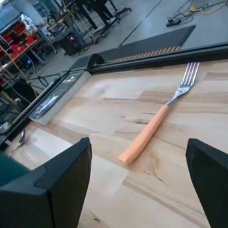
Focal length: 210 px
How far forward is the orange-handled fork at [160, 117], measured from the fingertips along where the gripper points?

roughly 19.8 cm

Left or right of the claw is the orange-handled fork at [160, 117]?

right

